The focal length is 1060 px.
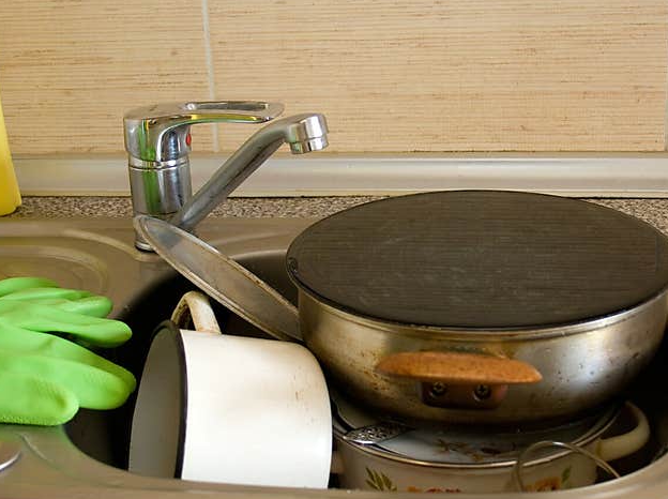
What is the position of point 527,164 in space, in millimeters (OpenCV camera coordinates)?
(202, -89, 1109)

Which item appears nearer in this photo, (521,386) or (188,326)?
(521,386)

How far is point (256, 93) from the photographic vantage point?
114 centimetres

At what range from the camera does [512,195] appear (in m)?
0.94

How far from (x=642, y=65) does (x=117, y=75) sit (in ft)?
1.81

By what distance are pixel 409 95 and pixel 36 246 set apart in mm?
412

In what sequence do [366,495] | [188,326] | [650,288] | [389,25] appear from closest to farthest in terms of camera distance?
[366,495], [650,288], [188,326], [389,25]

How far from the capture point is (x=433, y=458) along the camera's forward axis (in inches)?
28.7

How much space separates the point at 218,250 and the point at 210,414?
345 millimetres

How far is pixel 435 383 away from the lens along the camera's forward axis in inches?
27.3

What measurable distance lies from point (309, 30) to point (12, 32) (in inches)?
12.9

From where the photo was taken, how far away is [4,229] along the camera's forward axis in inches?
43.2

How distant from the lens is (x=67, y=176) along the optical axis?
119 cm

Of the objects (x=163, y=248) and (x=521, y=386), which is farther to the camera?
(x=163, y=248)

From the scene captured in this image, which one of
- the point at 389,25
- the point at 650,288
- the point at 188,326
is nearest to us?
the point at 650,288

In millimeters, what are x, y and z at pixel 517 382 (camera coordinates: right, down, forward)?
(114, 83, 656)

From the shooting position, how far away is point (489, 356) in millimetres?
674

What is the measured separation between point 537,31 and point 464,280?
0.41 m

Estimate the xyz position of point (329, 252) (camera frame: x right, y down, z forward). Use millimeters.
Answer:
(-4, 2, 814)

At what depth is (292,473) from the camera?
694 millimetres

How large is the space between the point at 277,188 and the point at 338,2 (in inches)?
8.3

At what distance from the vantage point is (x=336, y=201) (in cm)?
114

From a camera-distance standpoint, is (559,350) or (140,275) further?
(140,275)
